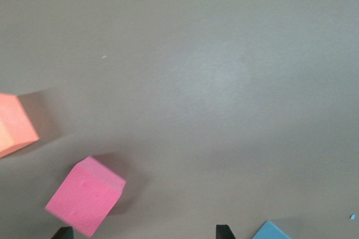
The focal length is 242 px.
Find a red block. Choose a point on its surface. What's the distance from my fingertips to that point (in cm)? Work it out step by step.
Where the fingertips would meet: at (145, 230), depth ≈ 16.4 cm
Red block: at (85, 195), depth ≈ 26.1 cm
Ahead = object depth - fingertip depth = 26.1 - 16.4 = 9.7 cm
Right of the fingertips ≈ -7.1 cm
Down from the fingertips ≈ -0.2 cm
Straight-line distance = sqrt(ahead^2 + right^2 + down^2) = sqrt(9.7^2 + (-7.1)^2 + (-0.2)^2) = 12.0 cm
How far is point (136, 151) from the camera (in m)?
0.318
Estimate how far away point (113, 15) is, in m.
0.299
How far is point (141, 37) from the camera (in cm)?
30.4
